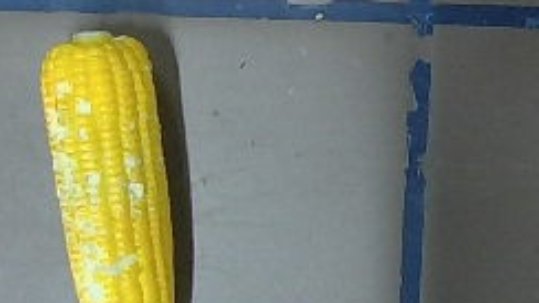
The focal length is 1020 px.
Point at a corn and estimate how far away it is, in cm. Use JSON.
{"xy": [96, 78], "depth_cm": 43.8}
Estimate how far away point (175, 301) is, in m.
0.51
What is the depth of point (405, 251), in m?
0.50
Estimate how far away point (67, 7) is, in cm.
47.8
